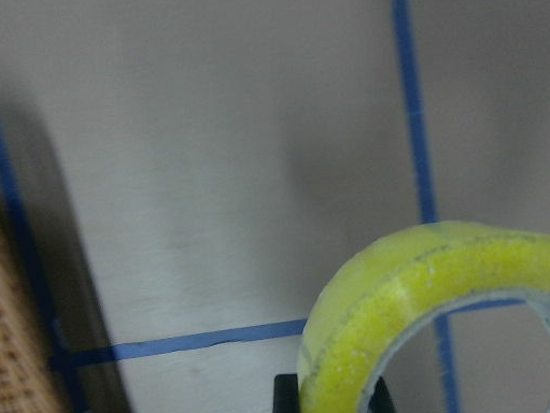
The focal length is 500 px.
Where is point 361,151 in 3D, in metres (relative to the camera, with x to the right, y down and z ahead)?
(0.051, -0.033, 0.296)

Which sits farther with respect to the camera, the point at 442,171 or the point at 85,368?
the point at 85,368

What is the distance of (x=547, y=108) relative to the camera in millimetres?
286

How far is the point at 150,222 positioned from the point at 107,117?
66mm

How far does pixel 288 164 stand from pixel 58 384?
0.691 ft

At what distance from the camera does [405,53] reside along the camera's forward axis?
28.4 cm

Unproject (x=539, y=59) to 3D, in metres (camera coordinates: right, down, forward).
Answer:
(0.151, -0.084, 0.281)

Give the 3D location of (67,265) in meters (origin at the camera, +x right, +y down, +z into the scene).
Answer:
(-0.129, 0.037, 0.312)

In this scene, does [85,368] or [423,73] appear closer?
[423,73]

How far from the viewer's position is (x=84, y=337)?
322 mm

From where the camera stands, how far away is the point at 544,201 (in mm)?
297

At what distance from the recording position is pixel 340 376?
0.440 ft

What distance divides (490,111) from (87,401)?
313 millimetres

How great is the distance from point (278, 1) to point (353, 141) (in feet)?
0.291

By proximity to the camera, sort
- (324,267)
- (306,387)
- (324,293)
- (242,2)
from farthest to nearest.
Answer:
(324,267) > (242,2) > (324,293) > (306,387)

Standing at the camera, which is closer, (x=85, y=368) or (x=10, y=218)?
(x=10, y=218)

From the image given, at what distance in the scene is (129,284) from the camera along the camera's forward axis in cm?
31.5

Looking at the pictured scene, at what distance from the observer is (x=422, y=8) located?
10.98 inches

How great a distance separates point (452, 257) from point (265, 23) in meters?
0.200

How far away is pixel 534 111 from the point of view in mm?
287

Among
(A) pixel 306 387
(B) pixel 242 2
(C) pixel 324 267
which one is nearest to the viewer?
(A) pixel 306 387

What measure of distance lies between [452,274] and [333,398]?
0.047 meters

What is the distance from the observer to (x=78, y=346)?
323mm
